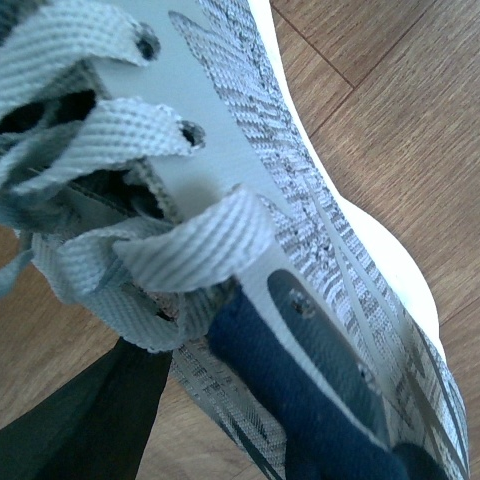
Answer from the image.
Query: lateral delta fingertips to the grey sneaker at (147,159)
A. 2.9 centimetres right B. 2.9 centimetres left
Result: B.
